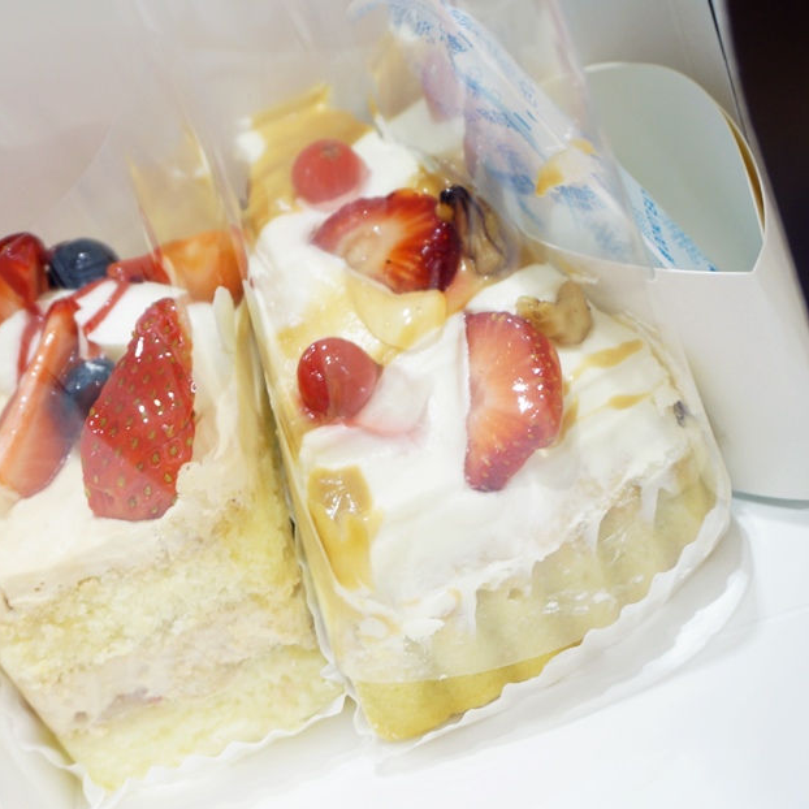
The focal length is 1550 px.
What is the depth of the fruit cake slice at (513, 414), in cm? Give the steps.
Opposite edges: (319, 90), (462, 721)
Actual size ≈ 11.7 cm
Size in the image = √((462 − 319)² + (721 − 90)²) = 647 px
Depth = focal length × actual size / size in the image = 1550 × 11.7 / 647 = 28.0 cm
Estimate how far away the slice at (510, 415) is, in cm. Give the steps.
Opposite edges: (309, 94), (568, 650)
Actual size ≈ 11.1 cm
Size in the image = √((568 − 309)² + (650 − 94)²) = 613 px
Depth = focal length × actual size / size in the image = 1550 × 11.1 / 613 = 28.1 cm
